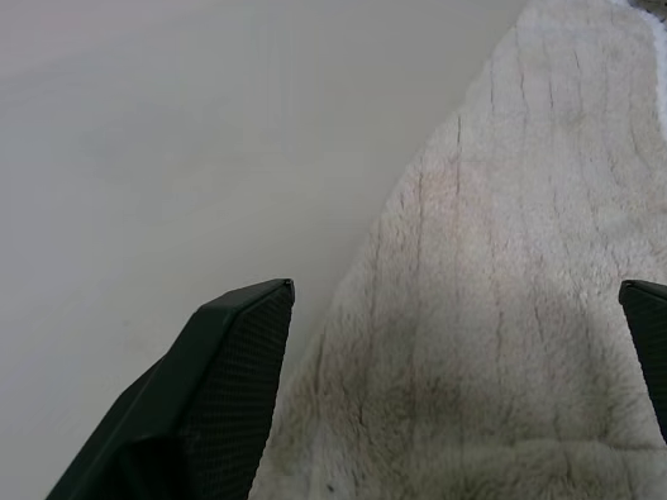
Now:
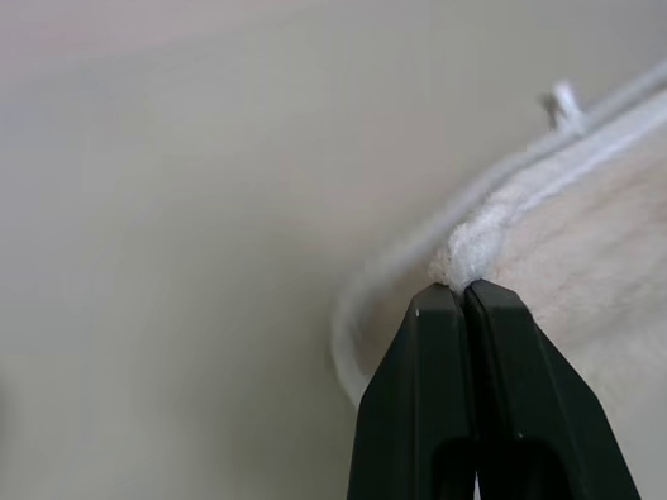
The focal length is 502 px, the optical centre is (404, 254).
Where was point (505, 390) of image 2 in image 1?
on the gripper
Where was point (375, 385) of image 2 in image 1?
on the gripper
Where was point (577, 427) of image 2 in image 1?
on the gripper
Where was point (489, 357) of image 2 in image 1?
on the gripper
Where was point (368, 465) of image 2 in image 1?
on the gripper
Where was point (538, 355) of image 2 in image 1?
on the gripper
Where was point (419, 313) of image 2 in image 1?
on the gripper
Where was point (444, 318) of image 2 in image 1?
on the gripper
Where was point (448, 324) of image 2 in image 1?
on the gripper
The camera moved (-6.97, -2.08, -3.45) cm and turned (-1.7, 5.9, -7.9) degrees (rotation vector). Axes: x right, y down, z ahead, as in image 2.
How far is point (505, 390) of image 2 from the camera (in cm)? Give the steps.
Same point in image 1: it moves with the camera, so can't triangulate
Depth ≈ 6.4 cm
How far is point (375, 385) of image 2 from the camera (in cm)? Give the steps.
Same point in image 1: it moves with the camera, so can't triangulate
Depth ≈ 6.8 cm
